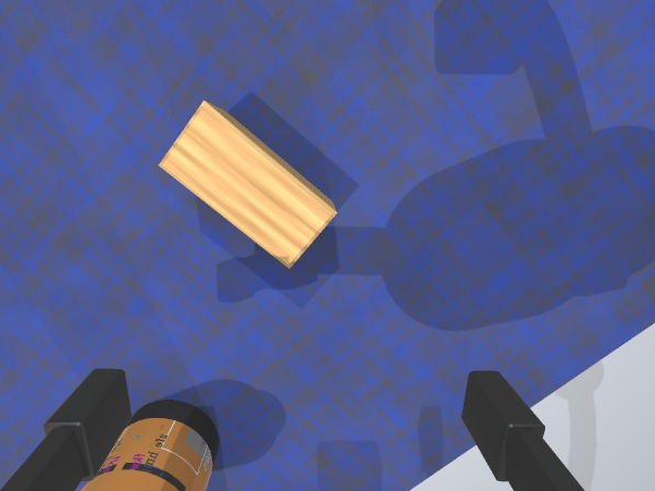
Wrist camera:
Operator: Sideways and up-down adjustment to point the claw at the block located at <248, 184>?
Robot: left: 0.7 inches, up: 2.4 inches
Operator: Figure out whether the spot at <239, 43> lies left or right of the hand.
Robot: left
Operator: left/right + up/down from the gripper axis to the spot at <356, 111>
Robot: right: 1.0 inches, up: 3.5 inches
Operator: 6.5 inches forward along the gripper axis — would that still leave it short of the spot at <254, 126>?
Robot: no
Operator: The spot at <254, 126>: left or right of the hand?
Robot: left
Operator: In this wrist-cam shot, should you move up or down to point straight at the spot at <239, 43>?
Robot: up
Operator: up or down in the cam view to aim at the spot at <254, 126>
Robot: up
